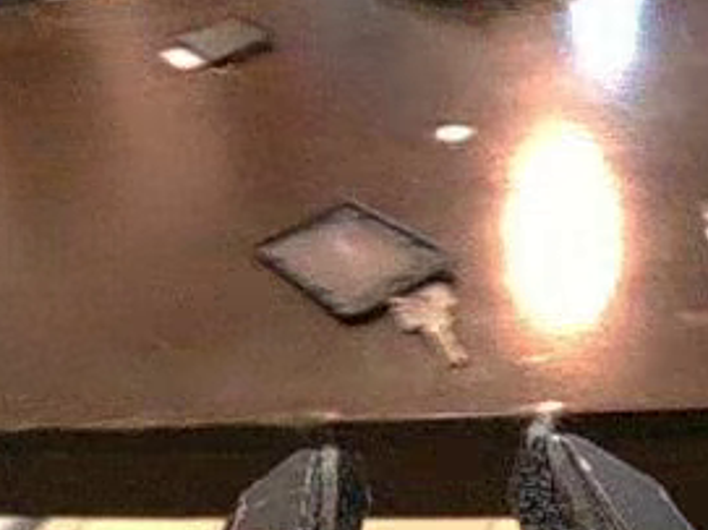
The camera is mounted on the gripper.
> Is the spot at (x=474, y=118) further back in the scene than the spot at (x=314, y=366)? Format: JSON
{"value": true}
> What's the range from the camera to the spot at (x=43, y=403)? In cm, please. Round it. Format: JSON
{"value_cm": 45}
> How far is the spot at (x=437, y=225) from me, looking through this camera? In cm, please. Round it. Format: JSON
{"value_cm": 52}
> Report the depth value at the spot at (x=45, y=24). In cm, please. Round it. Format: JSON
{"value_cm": 101}
